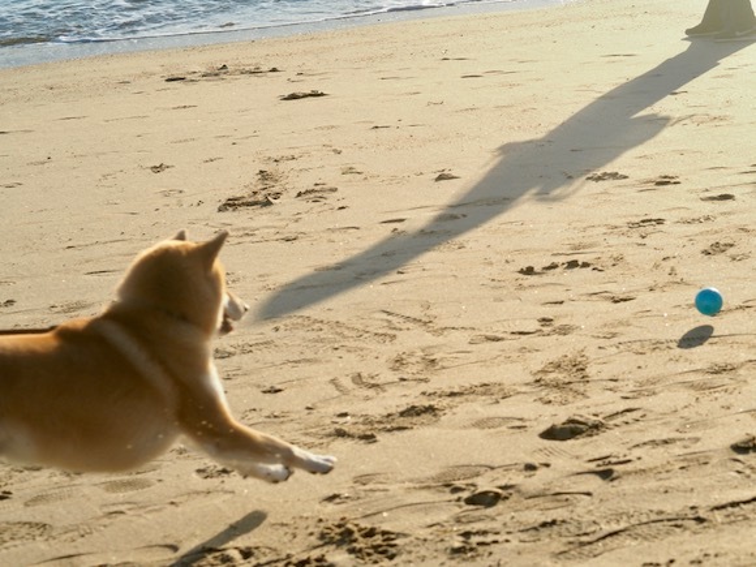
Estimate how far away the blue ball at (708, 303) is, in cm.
593.8
